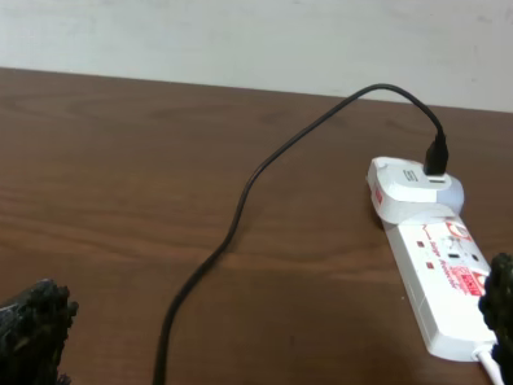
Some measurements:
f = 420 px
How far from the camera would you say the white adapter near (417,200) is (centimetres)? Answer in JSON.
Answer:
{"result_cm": 33.3}
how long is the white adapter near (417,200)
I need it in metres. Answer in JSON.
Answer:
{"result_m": 0.158}
